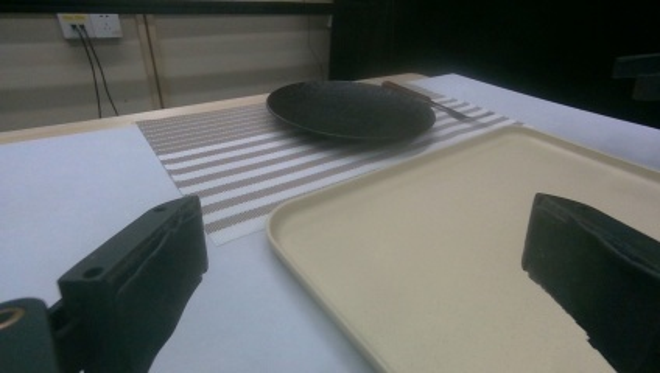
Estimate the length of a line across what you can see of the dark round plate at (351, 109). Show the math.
Actual size ≈ 20.5 cm
Edges: (266, 103), (435, 118)
Size in pixels = √((435 − 266)² + (118 − 103)²) = 170 px
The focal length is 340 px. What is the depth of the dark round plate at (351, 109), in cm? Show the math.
Depth = focal length × actual size ÷ size in pixels = 340 × 20.5 ÷ 170 = 41.0 cm
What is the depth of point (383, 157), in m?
0.358
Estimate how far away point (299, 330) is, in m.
0.180
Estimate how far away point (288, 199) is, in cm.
28.3
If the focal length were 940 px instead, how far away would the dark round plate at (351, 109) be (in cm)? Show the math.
Depth = focal length × actual size ÷ size in pixels = 940 × 20.5 ÷ 170 = 113.4 cm
